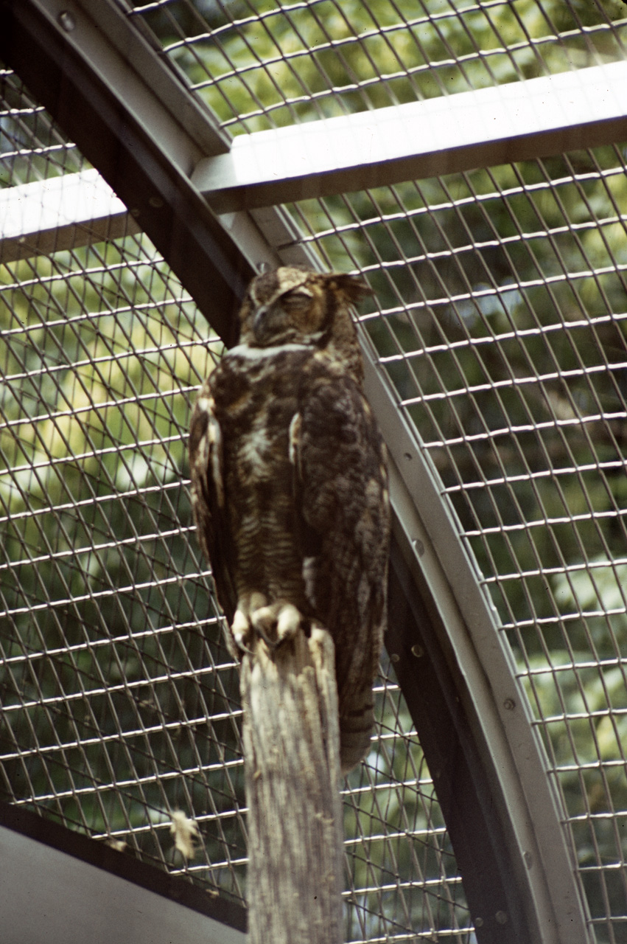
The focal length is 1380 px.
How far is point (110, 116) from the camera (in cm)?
154.0
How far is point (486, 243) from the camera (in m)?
1.613
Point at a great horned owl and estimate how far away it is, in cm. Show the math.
Position in the image: (295, 482)
Edges: (276, 271), (344, 769)
Apparent size = √((344 − 276)² + (769 − 271)²) = 503 px
Actual size ≈ 52.0 cm
Depth = focal length × actual size / apparent size = 1380 × 52.0 / 503 = 142.7 cm
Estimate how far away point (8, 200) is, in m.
1.661
